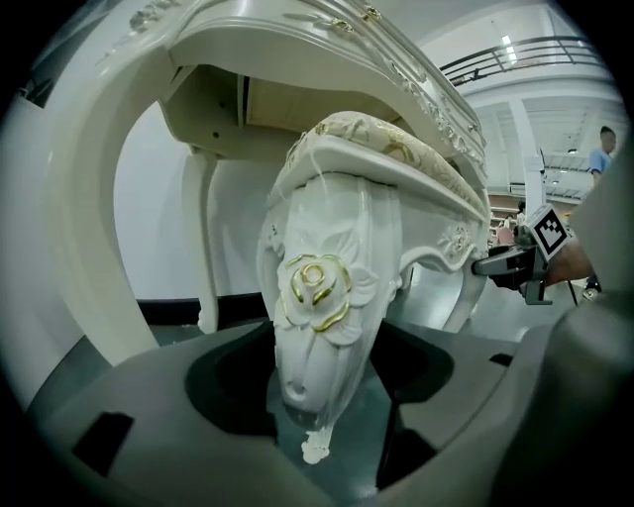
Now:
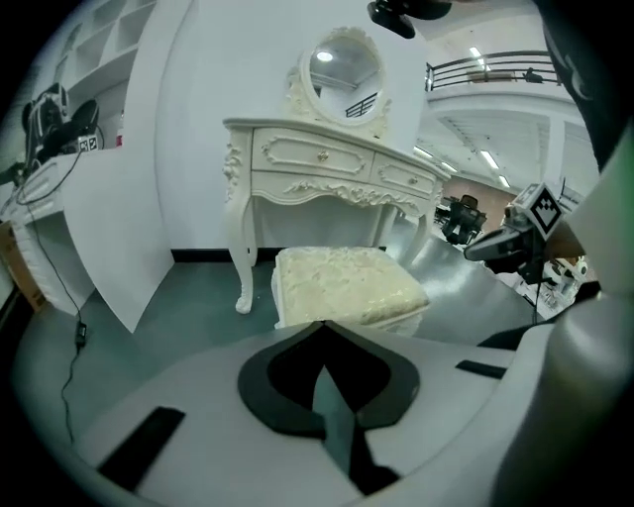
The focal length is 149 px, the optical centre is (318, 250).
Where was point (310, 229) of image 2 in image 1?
hidden
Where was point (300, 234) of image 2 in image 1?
hidden
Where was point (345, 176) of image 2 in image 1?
hidden
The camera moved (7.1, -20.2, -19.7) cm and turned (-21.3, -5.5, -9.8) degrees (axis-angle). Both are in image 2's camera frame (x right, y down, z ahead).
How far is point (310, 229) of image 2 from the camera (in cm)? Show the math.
Match in image 1: hidden, so can't triangulate
Depth by eye ~ 103.3 cm
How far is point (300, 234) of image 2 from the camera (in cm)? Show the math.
Match in image 1: hidden, so can't triangulate
Depth by eye ~ 103.2 cm
